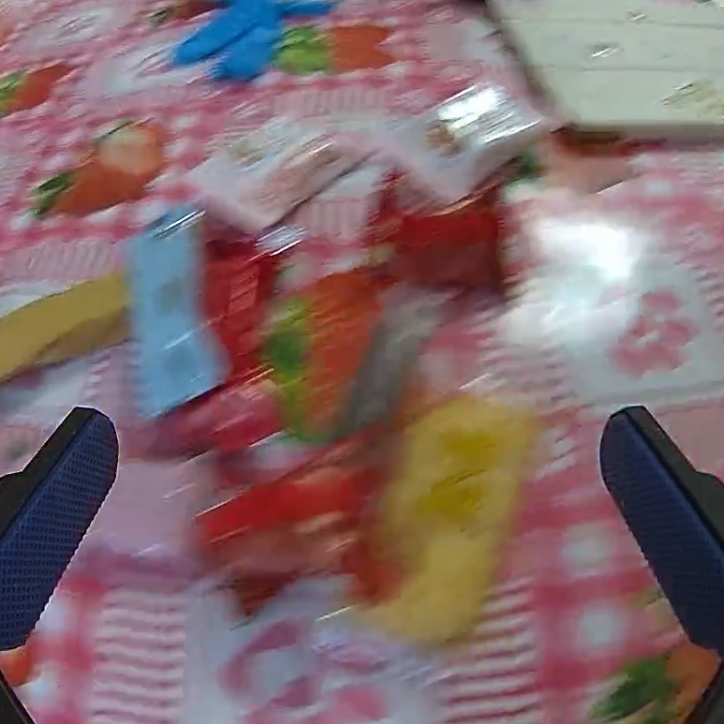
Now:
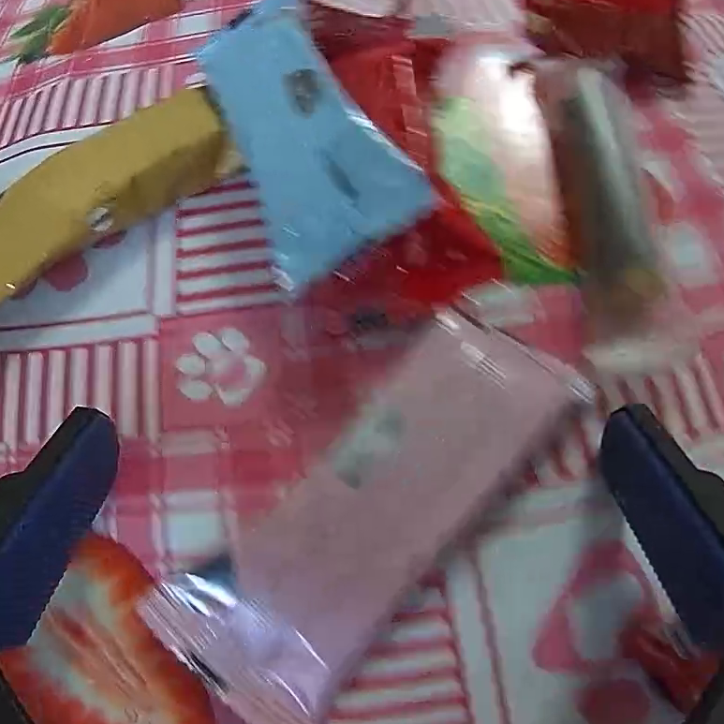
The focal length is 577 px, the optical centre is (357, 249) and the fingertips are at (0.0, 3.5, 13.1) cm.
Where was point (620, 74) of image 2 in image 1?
[448, 285]
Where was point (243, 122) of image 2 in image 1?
[139, 306]
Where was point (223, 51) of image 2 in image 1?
[145, 251]
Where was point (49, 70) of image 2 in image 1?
[51, 229]
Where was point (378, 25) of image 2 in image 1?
[256, 238]
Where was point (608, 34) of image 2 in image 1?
[429, 256]
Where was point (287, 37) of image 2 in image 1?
[179, 252]
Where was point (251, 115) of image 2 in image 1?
[144, 302]
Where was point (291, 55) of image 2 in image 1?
[176, 267]
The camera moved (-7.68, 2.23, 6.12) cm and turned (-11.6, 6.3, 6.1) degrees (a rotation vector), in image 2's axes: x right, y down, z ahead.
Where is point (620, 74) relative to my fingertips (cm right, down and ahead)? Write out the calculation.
Match in image 1: (448, 285)
Lens distortion: too large to triangulate
Estimated depth ≈ 16.9 cm
Right of the camera ≈ 8.6 cm
Down from the camera ≈ -5.7 cm
Offset = (right, down, depth) − fingertips = (8.6, -5.7, 16.9) − (0.0, 3.5, 13.1) = (8.6, -9.2, 3.8) cm
Between the fingers? no
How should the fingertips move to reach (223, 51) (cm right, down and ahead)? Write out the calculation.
Match in image 1: (145, 251)
Lens distortion: large, but it has little effect on this depth
Corrected for the turn = (145, 251) rotated by (11.6, -6.3, -6.1) degrees = (60, 158)
Parallax in x = 60 − 223 = -163 px
Pixels from centre = 60 − 357 = -297 px
Depth = (focal length × move right − pixels from centre × move ahead) / parallax = (577 × (-7.68) − (-297) × 6.12) / (-163) = (-4431.36 − (-1817.64)) / (-163) = -2613.72 / (-163) = 16.0 cm
Right of the camera ≈ -4.0 cm
Down from the camera ≈ -5.8 cm
Offset = (right, down, depth) − fingertips = (-4.0, -5.8, 16.0) − (0.0, 3.5, 13.1) = (-4.0, -9.3, 2.9) cm
Between the fingers? no
